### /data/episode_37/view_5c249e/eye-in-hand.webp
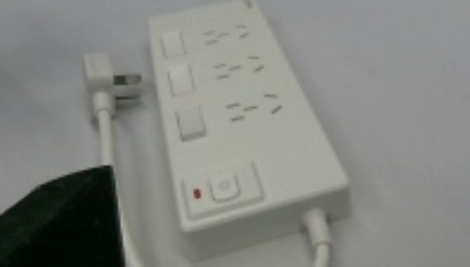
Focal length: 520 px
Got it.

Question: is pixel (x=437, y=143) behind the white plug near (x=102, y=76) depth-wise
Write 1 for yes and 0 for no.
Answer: 0

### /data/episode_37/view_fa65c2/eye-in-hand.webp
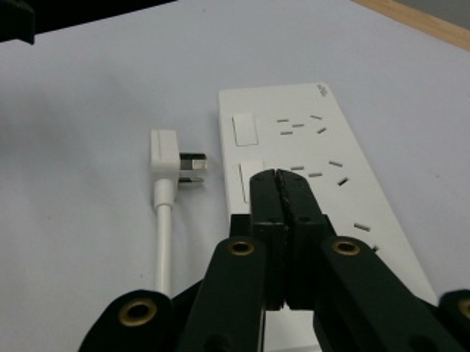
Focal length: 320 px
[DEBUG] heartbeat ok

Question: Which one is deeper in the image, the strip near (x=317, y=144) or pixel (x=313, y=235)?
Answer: The strip near (x=317, y=144)

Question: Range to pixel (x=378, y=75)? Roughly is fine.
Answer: 287 millimeters

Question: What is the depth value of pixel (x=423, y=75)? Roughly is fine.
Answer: 283 millimeters

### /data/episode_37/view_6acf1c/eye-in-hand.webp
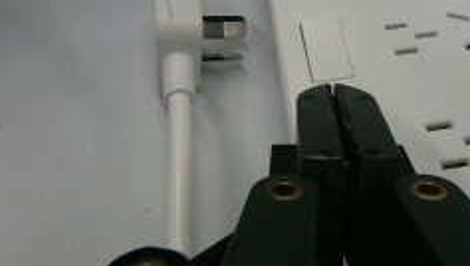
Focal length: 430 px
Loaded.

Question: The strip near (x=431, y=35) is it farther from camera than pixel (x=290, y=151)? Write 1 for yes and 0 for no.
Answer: 1

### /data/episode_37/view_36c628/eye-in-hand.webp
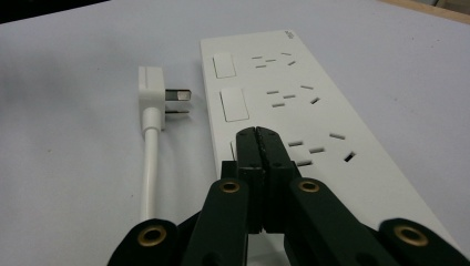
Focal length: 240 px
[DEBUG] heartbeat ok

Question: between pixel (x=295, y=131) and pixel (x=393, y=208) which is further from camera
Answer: Pixel (x=295, y=131)

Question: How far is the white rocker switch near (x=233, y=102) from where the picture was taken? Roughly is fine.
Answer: 146 millimeters

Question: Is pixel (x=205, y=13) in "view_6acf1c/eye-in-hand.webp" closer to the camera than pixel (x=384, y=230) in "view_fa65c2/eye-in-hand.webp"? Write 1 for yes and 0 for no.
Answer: 0

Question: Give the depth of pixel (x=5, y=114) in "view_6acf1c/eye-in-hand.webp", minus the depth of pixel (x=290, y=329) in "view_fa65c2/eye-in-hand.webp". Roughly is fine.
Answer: 55 millimeters

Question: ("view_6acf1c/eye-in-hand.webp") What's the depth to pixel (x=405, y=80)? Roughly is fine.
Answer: 129 millimeters

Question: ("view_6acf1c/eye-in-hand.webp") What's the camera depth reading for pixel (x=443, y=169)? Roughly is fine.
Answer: 110 millimeters

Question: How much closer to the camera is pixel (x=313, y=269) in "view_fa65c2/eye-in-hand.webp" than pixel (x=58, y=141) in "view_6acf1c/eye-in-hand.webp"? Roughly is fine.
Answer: 97 millimeters

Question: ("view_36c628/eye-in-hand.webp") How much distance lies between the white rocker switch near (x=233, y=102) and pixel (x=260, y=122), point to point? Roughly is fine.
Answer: 22 millimeters

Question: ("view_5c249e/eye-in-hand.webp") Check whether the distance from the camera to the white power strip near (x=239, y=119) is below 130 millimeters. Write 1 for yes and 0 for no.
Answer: 0

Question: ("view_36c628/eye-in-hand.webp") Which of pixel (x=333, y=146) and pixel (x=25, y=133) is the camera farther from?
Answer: Pixel (x=25, y=133)

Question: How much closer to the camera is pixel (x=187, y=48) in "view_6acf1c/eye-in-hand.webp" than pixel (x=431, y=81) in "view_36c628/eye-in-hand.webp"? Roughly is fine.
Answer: 43 millimeters

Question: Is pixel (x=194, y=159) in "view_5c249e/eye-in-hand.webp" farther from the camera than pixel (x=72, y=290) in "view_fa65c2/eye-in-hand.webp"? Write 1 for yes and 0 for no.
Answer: 1

